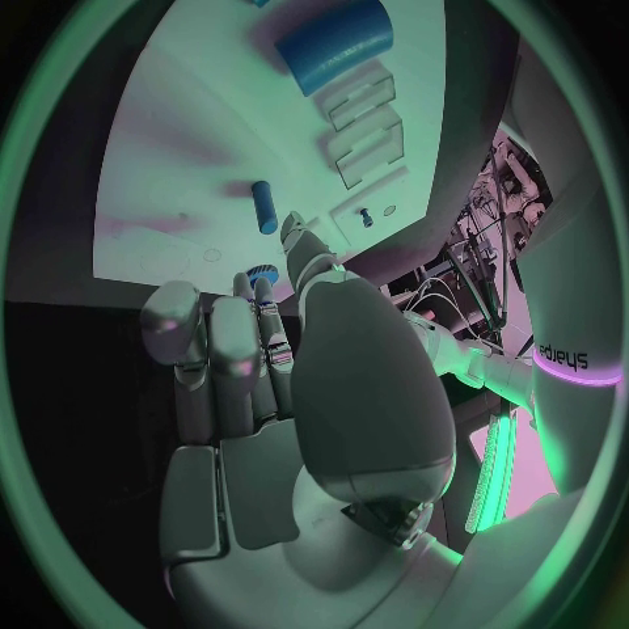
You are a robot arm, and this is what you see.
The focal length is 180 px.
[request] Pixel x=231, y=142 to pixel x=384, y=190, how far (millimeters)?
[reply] 182 millimeters
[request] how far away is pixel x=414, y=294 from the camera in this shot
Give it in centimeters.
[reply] 140.0 centimeters
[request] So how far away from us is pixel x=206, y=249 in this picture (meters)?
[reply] 0.190 meters
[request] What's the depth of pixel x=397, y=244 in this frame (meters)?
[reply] 0.387 meters
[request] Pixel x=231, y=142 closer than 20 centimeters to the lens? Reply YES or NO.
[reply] YES
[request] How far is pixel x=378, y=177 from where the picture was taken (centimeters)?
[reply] 18.0 centimeters
